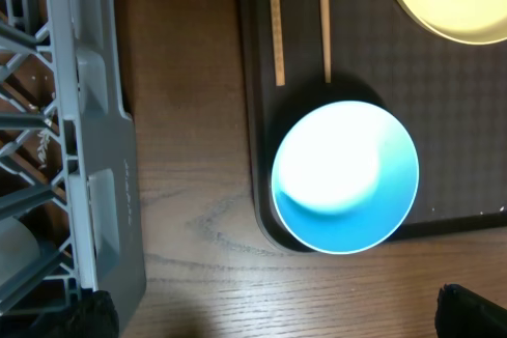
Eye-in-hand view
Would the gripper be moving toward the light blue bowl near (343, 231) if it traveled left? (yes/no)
No
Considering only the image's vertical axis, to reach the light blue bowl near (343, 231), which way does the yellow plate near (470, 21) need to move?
down
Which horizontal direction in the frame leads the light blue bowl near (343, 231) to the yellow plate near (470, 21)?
right
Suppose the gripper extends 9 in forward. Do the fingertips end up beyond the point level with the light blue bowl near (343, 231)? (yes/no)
Yes
